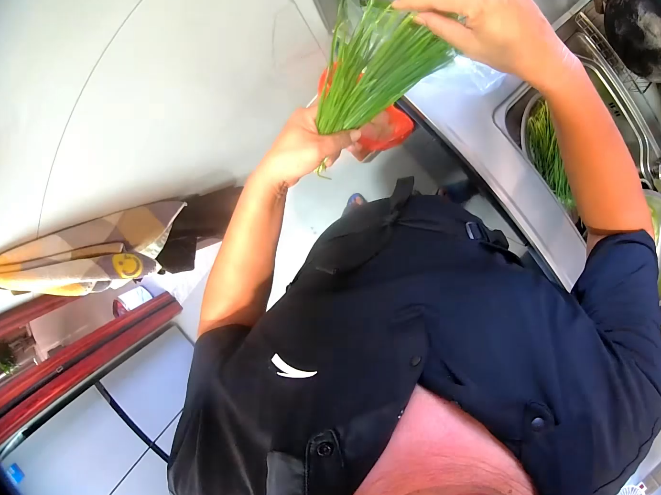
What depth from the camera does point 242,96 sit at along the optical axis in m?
0.630

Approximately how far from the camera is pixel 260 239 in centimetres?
36.9

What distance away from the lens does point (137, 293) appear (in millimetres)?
1615

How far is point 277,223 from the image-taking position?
0.390 meters

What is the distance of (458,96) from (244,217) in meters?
0.484

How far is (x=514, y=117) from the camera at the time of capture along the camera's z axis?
0.580 meters

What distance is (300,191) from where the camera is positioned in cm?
151.0

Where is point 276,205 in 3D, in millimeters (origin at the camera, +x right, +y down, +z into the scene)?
(-71, -54, 378)

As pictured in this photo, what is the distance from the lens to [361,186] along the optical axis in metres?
1.346

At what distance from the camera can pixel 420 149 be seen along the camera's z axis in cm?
117.9

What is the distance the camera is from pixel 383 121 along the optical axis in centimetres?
69.3

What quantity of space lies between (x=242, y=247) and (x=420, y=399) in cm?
27.2

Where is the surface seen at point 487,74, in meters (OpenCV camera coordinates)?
(0.236, -0.266, 0.347)

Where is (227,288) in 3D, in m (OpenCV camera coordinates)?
(-0.136, 0.055, 0.367)

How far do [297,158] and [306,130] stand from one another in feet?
0.119
